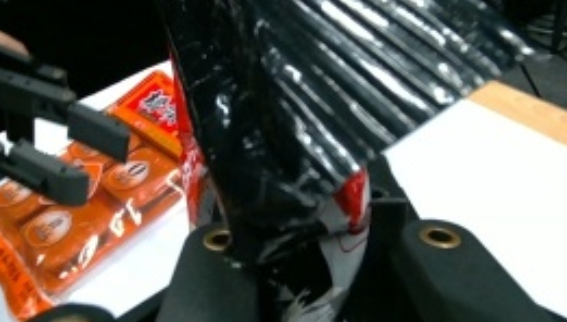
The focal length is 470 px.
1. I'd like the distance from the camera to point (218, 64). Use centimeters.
6.5 cm
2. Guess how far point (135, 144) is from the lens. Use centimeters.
45.6 cm
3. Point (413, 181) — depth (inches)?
16.3 in
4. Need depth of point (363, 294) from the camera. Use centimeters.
8.2 cm
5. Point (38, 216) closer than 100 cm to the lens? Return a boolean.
true
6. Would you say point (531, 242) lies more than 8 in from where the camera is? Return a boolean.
true
